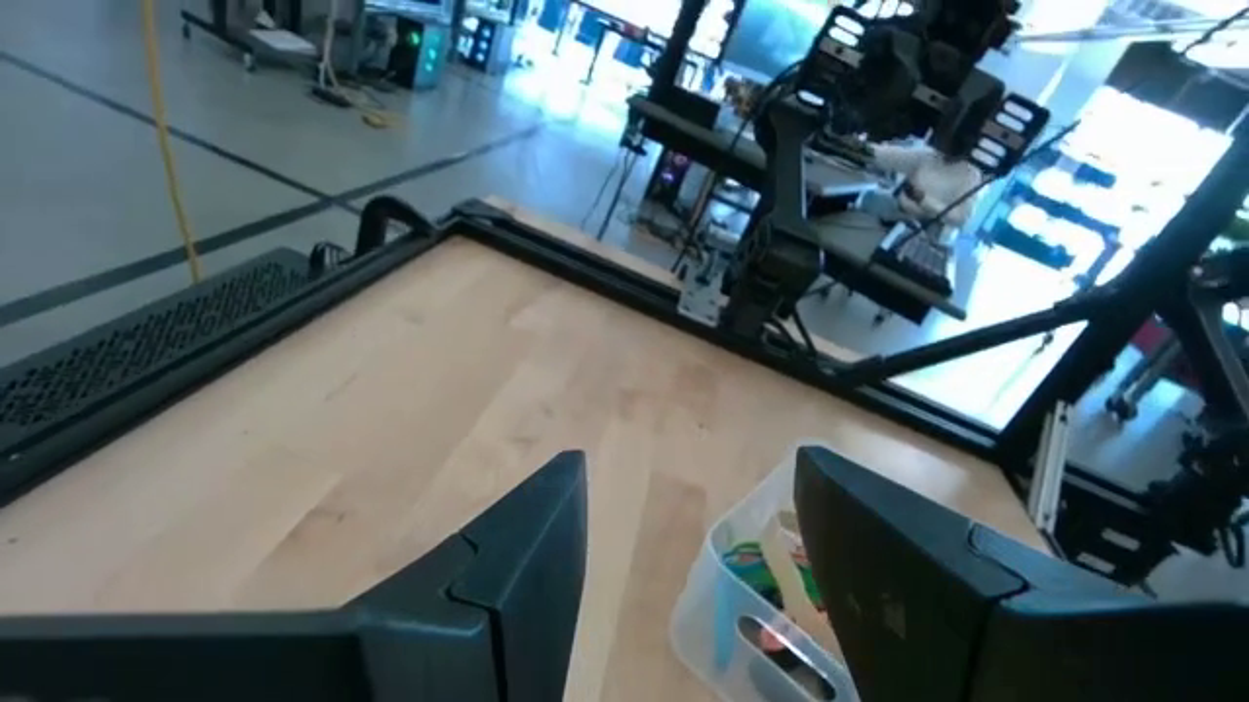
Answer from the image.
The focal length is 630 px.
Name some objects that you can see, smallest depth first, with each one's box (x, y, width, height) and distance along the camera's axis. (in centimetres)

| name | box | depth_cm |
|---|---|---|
| clear plastic container | [669, 441, 190, 261] | 34.7 |
| black desk | [628, 96, 338, 224] | 120.6 |
| yellow cable | [318, 0, 86, 129] | 379.6 |

